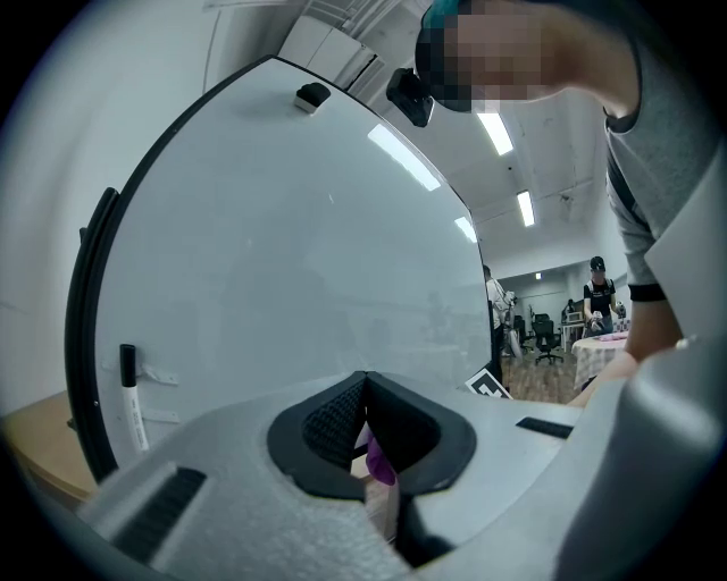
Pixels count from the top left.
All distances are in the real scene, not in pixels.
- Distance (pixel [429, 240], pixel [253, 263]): 17.3 in
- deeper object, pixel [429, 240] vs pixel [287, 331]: pixel [429, 240]
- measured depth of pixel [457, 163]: 86.8 in
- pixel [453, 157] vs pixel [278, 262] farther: pixel [453, 157]
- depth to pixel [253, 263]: 7.0 in
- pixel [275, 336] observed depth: 7.1 in
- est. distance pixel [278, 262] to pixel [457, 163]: 127.1 in
